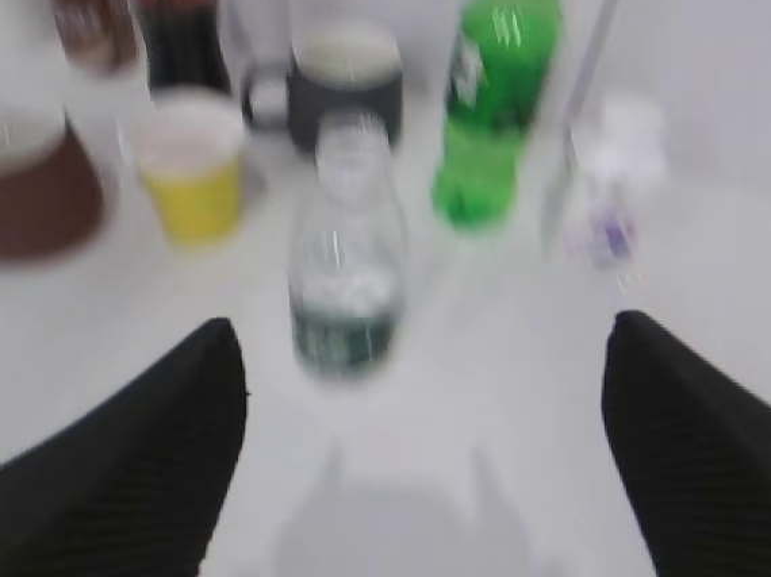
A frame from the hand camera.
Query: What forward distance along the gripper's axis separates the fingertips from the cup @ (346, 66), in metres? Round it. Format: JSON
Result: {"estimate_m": 0.39}
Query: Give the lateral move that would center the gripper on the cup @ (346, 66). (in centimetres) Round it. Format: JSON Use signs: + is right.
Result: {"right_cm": -5}
